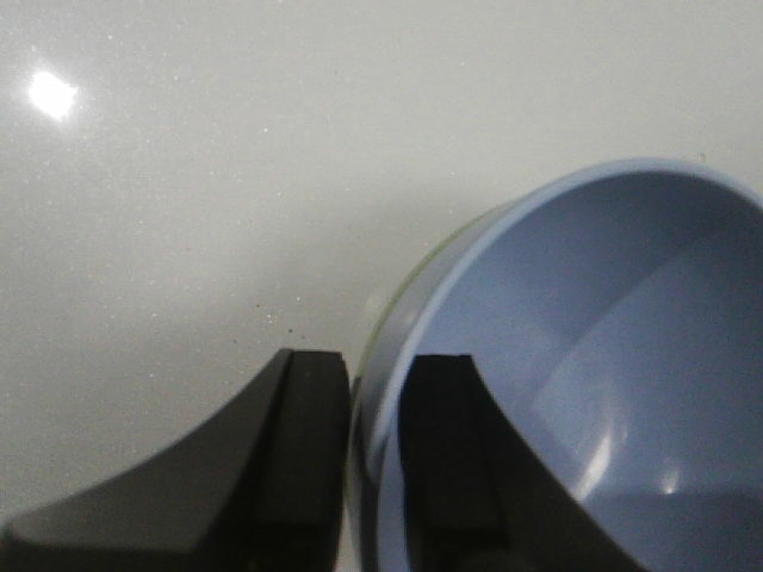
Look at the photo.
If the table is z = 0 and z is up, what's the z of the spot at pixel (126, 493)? about 5.0 inches
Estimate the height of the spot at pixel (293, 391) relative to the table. about 3.9 inches
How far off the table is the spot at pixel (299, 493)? about 4.8 inches
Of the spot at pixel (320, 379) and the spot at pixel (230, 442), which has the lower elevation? the spot at pixel (320, 379)
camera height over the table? about 7.8 inches
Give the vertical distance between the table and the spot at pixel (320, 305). about 0.0 inches
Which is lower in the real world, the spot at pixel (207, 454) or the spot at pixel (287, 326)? the spot at pixel (287, 326)
